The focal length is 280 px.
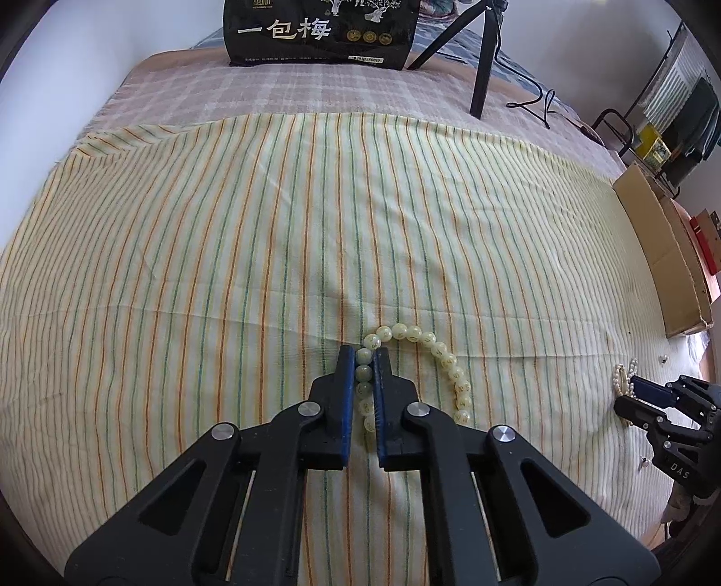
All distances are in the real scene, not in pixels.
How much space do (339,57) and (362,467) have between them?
1.286 ft

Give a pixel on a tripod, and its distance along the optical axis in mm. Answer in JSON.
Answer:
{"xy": [482, 59], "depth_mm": 224}

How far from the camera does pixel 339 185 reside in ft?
0.532

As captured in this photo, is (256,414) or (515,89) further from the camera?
(515,89)

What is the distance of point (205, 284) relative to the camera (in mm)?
120

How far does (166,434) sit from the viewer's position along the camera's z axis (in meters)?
0.087

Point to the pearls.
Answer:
(621,376)

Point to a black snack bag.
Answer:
(315,32)

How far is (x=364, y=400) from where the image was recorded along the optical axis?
0.361 ft

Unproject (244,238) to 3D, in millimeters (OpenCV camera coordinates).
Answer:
(-61, -24, 135)

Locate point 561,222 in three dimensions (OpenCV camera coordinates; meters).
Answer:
(0.180, -0.056, 0.200)

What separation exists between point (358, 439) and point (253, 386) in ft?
0.162

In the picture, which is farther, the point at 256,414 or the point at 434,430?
the point at 256,414

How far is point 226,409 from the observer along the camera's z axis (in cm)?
9.9

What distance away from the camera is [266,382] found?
4.24 inches

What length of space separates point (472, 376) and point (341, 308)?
7.4 cm

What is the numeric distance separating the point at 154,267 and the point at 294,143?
0.123 meters

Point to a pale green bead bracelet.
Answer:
(444, 358)

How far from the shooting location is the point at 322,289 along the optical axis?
0.430ft

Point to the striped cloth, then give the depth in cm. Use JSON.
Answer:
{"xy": [270, 235], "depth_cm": 13.8}

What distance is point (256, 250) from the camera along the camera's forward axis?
0.133m

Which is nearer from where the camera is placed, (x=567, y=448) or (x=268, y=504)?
(x=268, y=504)
